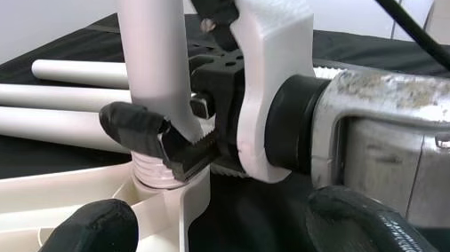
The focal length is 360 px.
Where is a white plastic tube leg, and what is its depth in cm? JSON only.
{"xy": [63, 127], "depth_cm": 29.9}
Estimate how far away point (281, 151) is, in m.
0.169
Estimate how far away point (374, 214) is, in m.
0.076
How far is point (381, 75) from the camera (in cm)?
14.4
